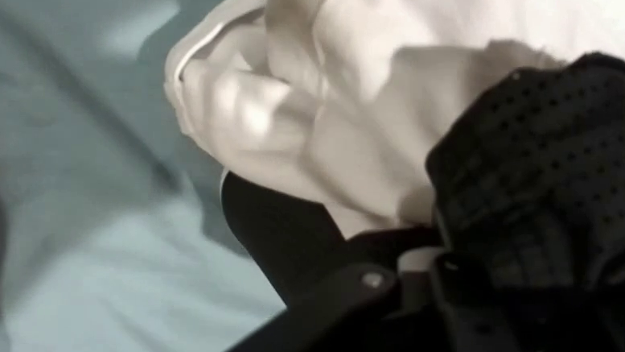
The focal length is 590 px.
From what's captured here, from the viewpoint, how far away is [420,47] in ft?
0.52

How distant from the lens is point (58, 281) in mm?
351

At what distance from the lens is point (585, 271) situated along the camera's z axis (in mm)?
110

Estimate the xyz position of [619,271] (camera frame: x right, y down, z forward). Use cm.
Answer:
(6.2, 1.9, 11.2)

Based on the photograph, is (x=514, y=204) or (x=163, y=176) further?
(x=163, y=176)

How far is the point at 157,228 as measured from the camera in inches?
13.89

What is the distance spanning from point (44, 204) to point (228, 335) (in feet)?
0.43

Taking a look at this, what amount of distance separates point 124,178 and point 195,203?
0.04 meters

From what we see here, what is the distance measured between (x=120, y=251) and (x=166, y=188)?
0.149 ft

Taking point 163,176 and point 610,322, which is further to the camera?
point 163,176

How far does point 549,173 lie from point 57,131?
277 millimetres

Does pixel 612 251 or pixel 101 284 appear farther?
pixel 101 284

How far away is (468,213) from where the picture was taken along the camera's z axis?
127 mm

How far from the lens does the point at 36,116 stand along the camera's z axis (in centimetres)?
32.4

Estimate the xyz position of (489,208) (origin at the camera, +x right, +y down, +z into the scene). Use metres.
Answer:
(0.038, 0.007, 0.124)

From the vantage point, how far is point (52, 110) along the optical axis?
1.066 ft

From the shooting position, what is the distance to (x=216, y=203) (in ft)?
1.17

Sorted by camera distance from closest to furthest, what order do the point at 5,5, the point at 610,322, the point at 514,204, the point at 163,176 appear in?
the point at 610,322, the point at 514,204, the point at 5,5, the point at 163,176

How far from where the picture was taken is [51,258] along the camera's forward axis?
1.137 feet

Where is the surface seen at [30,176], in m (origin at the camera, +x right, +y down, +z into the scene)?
(-0.147, 0.001, 0.332)

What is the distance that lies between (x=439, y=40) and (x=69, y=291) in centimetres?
27.9

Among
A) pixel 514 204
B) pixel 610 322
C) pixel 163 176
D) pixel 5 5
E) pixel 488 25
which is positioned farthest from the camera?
pixel 163 176
